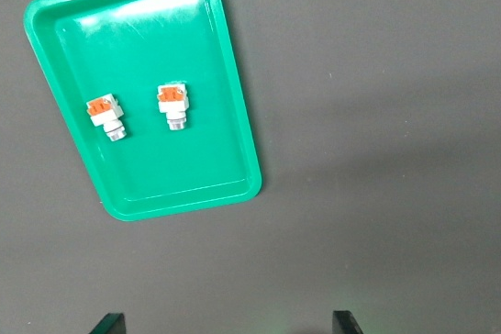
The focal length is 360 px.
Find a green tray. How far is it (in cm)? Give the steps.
Pixel: (168, 170)
Edge pixels: (64, 116), (239, 75)
Apparent size = √((239 - 64)² + (116 - 75)²) = 180 px
Physical size ≈ 26.0 cm
Distance = focal length · physical size / apparent size = 360 · 26.0 / 180 = 52.0 cm
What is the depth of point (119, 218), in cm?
58.5
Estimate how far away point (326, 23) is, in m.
0.47
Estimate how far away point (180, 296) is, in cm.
68.9
